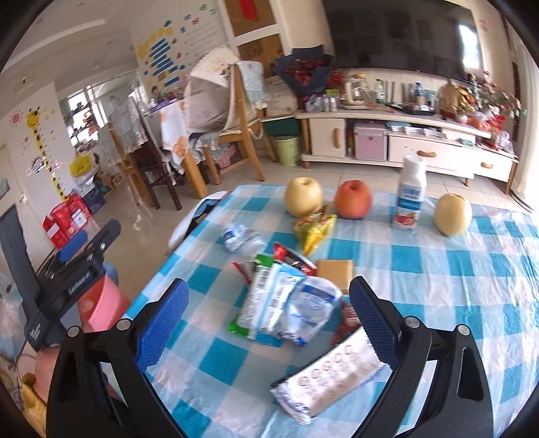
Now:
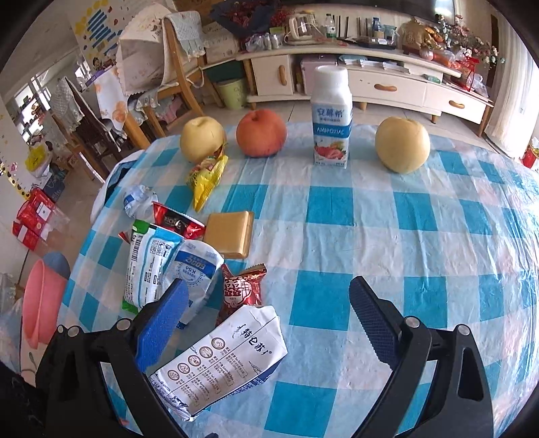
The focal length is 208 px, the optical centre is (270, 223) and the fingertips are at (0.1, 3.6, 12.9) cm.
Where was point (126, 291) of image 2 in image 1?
[243, 314]
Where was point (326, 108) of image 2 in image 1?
[410, 188]
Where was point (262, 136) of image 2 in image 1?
[358, 202]
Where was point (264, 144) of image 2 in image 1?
[359, 209]
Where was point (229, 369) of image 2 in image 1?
[354, 370]
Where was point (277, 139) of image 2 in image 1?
[366, 206]
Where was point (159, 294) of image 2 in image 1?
[284, 318]
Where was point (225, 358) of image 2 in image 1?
[353, 361]
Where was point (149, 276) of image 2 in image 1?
[276, 303]
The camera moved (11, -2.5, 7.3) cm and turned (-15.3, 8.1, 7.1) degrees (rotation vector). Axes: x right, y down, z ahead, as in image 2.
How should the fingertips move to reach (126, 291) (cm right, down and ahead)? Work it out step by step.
Match in image 1: (243, 314)
Lens distortion: too large to triangulate
Estimated depth ≈ 19.0 cm
Right of the camera ≈ -16.9 cm
Down from the camera ≈ 8.0 cm
From the fingertips = (right, down, depth) - fingertips = (-16.9, 8.0, 19.0) - (0.1, 3.6, 12.9) = (-17.0, 4.4, 6.1) cm
Is that point where the fingertips would close? no
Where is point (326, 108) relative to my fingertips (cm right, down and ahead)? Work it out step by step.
Match in image 1: (410, 188)
Lens distortion: too large to triangulate
Estimated depth ≈ 20.2 cm
Right of the camera ≈ 6.3 cm
Down from the camera ≈ -12.9 cm
From the fingertips = (right, down, depth) - fingertips = (6.3, -12.9, 20.2) - (0.1, 3.6, 12.9) = (6.2, -16.5, 7.3) cm
Is that point where the fingertips would close? no
